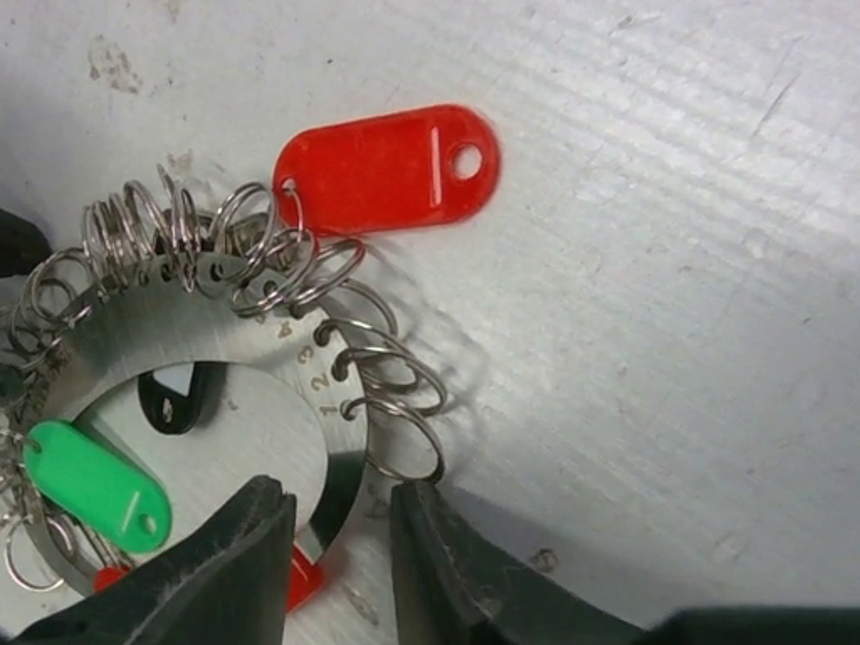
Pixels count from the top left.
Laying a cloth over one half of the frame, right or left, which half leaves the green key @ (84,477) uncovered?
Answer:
right
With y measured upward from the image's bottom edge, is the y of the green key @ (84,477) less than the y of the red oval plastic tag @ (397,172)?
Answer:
yes
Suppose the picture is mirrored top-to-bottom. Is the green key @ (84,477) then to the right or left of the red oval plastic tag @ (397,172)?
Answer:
left
